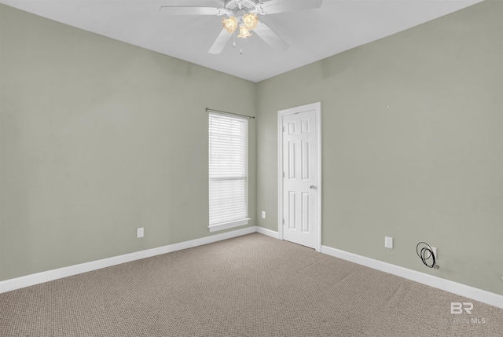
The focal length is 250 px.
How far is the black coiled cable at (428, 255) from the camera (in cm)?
271.1
